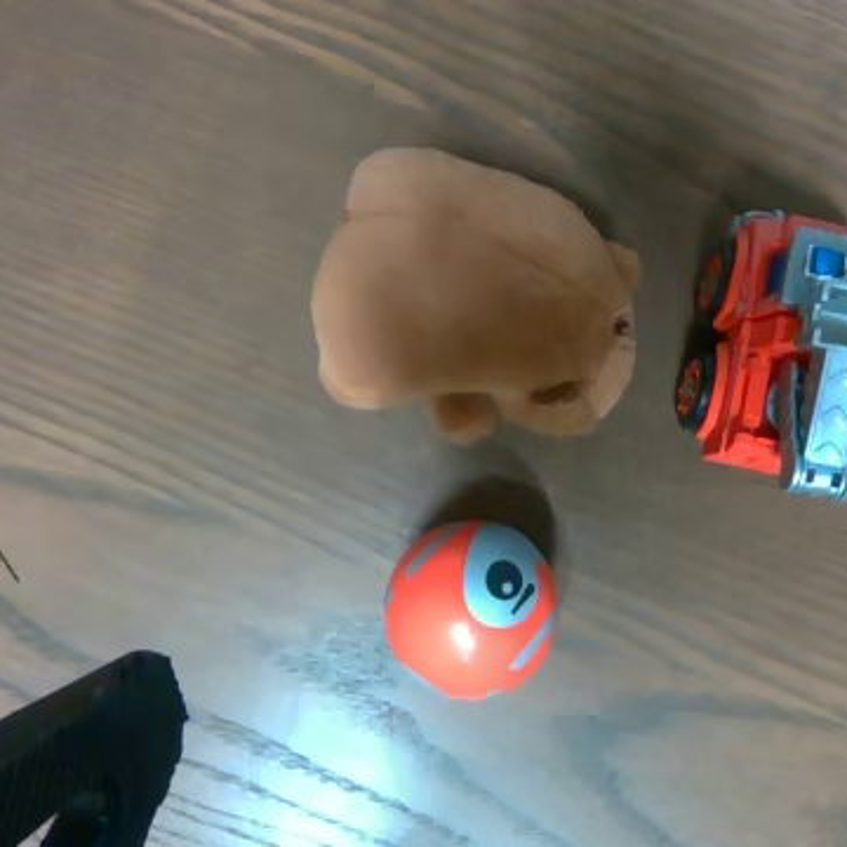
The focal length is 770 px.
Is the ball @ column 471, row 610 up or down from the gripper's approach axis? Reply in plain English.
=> To aim directly at the ball @ column 471, row 610, the end effector must shift, in its own frame, down.
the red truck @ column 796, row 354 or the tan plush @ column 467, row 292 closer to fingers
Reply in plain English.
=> Of the red truck @ column 796, row 354 and the tan plush @ column 467, row 292, the fingers are closer to the tan plush.
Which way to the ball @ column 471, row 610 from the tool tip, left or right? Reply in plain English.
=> To center on the ball @ column 471, row 610, the arm must translate left.
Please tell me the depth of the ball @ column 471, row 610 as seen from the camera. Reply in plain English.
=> Along the camera's viewing axis, the ball @ column 471, row 610 is 23.5 centimeters out.
